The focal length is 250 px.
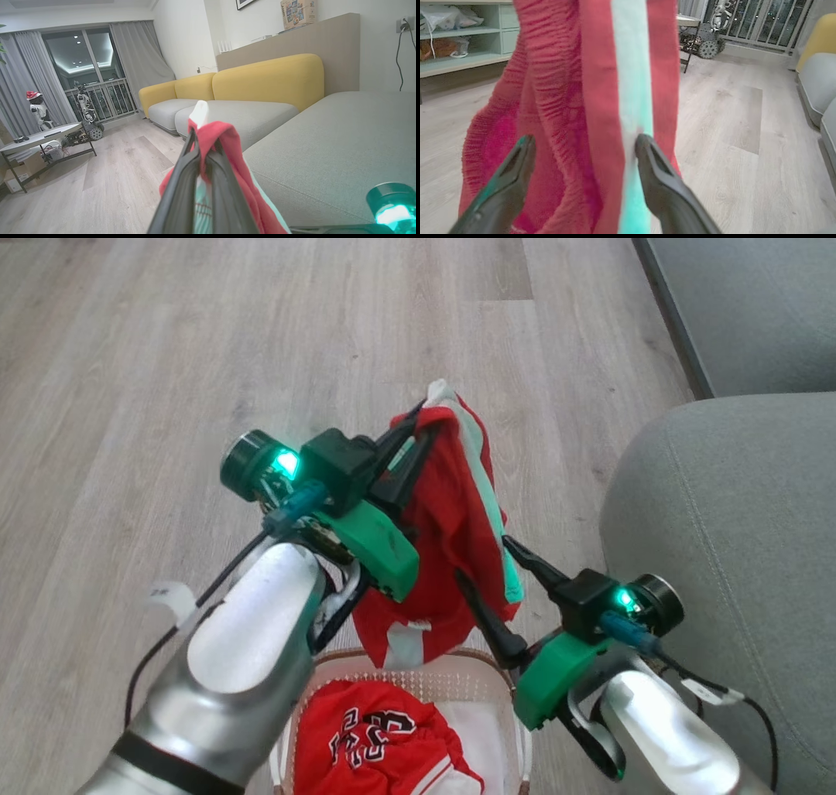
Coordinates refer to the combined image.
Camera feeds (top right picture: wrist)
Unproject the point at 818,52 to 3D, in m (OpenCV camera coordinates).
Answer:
(1.717, -0.596, 2.546)

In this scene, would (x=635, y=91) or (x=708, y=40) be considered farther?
(x=708, y=40)

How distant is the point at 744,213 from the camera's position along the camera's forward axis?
919 mm

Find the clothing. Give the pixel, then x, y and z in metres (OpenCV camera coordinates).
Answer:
[573, 46], at (-0.027, -0.034, 0.120)

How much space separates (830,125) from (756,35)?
2.549 meters

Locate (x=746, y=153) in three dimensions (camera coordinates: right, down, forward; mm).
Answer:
(536, 167, 1284)

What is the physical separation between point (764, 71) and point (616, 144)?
319.8cm

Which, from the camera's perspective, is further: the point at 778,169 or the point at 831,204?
the point at 778,169

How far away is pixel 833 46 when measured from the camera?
243.7 centimetres

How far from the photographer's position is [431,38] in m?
1.131

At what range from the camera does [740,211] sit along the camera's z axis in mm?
925

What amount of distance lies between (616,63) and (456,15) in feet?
5.074

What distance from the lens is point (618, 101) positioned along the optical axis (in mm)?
125

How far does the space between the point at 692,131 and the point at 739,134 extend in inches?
10.44

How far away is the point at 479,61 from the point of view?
52.01 inches

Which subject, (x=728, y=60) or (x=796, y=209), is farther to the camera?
(x=728, y=60)

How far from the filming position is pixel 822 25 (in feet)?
8.261

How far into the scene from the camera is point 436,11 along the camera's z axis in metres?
1.144
